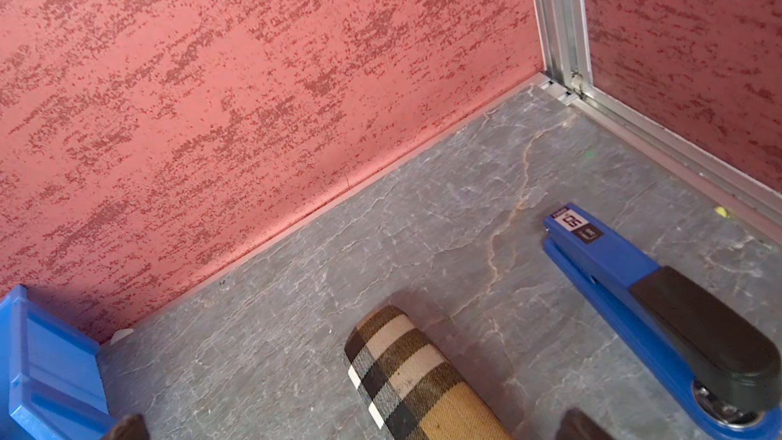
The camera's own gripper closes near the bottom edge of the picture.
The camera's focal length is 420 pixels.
Input: Is the plaid case at pixel 440,432 within a radius of 0.3 m around the gripper fingertips?
Output: yes
